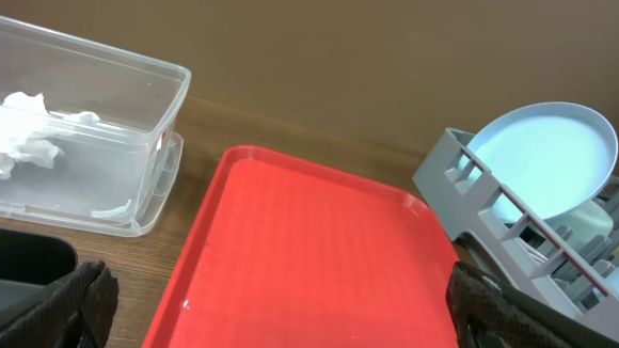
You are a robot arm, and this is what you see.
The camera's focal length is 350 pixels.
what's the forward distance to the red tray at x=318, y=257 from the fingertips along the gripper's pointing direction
approx. 203 millimeters
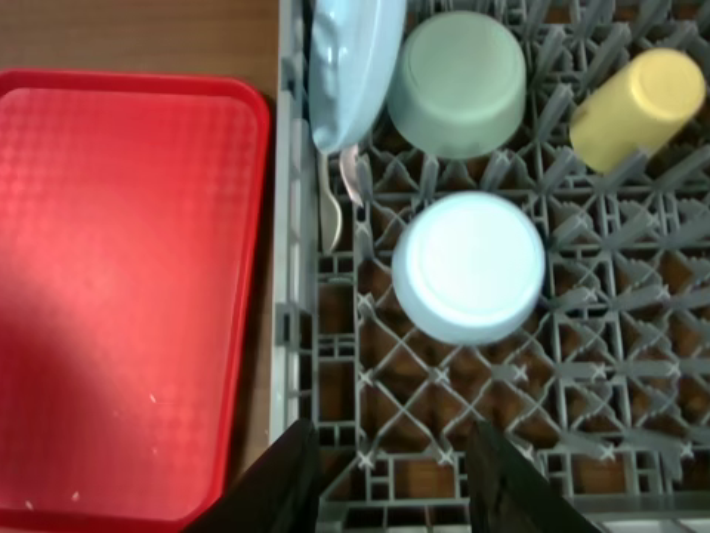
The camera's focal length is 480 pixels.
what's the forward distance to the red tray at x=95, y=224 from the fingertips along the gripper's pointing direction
approx. 345 millimeters
